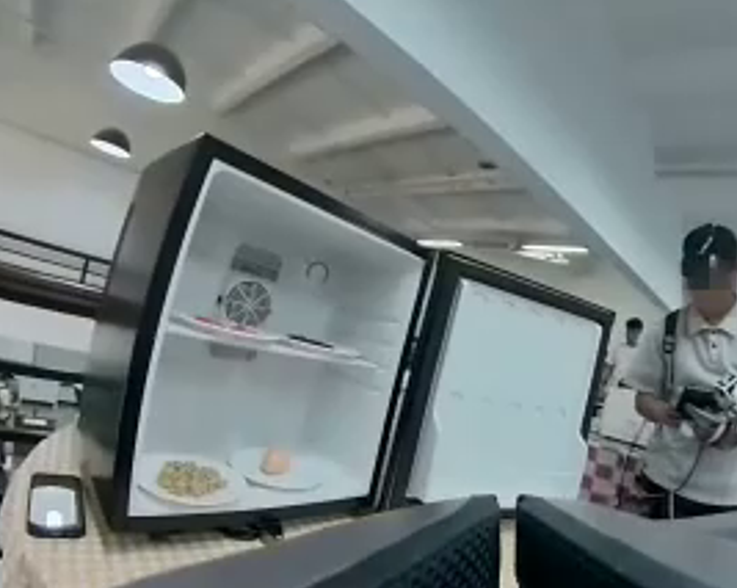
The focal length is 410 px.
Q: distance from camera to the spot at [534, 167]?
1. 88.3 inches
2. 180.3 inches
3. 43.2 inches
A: 1
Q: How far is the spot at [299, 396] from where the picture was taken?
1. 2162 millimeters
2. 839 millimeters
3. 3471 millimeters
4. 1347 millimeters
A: 2
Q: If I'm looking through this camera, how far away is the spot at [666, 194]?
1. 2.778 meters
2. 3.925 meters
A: 2
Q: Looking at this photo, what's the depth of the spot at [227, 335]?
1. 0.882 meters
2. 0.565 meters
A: 2
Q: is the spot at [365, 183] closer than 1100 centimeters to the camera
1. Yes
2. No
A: 1
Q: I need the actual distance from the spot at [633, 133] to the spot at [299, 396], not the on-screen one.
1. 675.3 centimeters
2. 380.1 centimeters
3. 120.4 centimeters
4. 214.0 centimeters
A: 2
